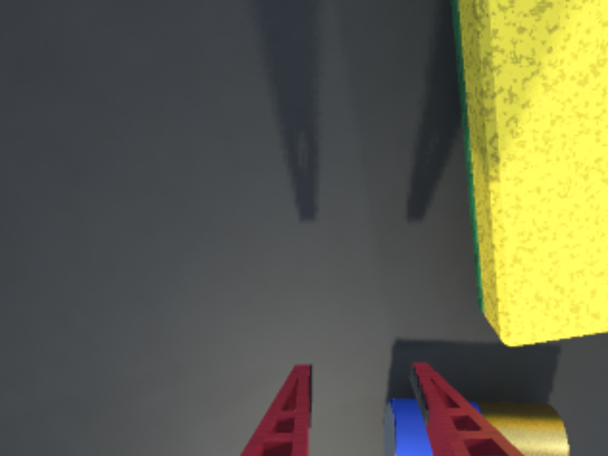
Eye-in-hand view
Could you estimate how far the battery at (x=510, y=418) is from the camera, in mm? Answer in JSON.

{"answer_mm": 145}

Need depth of the surface at (x=476, y=151) from the camera. I need it in mm. Answer in JSON.

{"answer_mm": 130}

how far away is the surface at (x=258, y=68) from the battery at (x=510, y=418)
I need it in mm. Answer in JSON.

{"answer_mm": 122}

Distance from the surface at (x=397, y=347) to the surface at (x=112, y=403), in mm? Answer in JSON.

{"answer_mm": 96}

How far away does the surface at (x=112, y=403) sit from the point where this was shot, in mm? Answer in JSON.

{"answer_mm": 168}

how far between the surface at (x=22, y=247) and the surface at (x=476, y=151)
I need it in mm. Answer in JSON.

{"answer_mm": 131}

What's the camera's distance to the surface at (x=22, y=247), in mm? Answer in JSON.

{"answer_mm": 155}

How far is the surface at (x=258, y=68) from me, looking through this camera, in mm? Answer in JSON.

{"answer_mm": 139}

